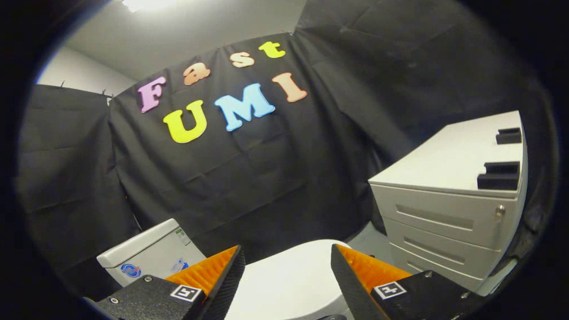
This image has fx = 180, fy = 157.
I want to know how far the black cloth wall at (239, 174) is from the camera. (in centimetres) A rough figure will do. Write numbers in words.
one hundred eight centimetres
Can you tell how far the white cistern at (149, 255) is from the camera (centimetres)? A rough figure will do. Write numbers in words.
thirty-one centimetres
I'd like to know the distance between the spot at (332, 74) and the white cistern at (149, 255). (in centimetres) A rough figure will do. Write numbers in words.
one hundred forty-two centimetres
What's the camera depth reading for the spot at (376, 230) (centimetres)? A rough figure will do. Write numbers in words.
ninety-six centimetres
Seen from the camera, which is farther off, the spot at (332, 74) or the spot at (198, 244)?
the spot at (332, 74)
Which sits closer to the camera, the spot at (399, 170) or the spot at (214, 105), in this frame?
the spot at (399, 170)
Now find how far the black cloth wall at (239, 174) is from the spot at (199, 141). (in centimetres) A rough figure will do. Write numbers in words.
thirty-seven centimetres
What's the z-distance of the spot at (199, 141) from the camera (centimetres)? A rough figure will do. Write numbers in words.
one hundred nine centimetres
